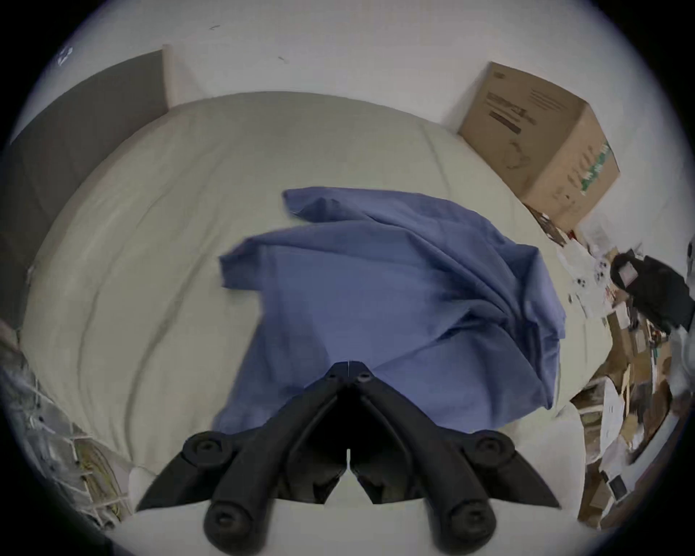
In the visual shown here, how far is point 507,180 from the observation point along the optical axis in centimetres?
57.4

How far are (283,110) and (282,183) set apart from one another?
0.415m

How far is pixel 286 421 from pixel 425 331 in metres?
0.146

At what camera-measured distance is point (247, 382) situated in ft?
0.440

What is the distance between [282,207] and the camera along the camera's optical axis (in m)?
0.231

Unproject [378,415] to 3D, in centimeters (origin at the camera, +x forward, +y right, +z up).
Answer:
(6.6, 1.2, -5.1)

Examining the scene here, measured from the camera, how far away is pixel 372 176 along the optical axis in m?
0.309

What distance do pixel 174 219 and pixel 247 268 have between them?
0.138m

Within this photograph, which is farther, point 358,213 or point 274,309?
point 358,213

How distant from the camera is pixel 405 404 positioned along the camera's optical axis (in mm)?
68

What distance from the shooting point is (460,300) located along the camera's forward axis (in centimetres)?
19.4

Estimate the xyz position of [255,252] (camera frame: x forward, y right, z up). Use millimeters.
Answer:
(184, -89, 25)

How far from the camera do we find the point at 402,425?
0.185 ft

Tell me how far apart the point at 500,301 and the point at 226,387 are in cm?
28.0

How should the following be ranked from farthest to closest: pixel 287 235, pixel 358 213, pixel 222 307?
pixel 358 213 → pixel 287 235 → pixel 222 307

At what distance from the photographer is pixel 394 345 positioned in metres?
0.164

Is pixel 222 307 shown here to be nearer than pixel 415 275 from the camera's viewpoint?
Yes

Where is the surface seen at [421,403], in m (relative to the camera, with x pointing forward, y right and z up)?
(0.145, 0.061, -0.104)

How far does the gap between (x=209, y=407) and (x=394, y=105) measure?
116.9 cm

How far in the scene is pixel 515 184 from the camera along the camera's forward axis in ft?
1.784

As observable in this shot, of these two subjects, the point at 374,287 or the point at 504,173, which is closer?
the point at 374,287

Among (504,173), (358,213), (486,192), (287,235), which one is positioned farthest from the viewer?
(504,173)

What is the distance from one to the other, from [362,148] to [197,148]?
0.337 metres
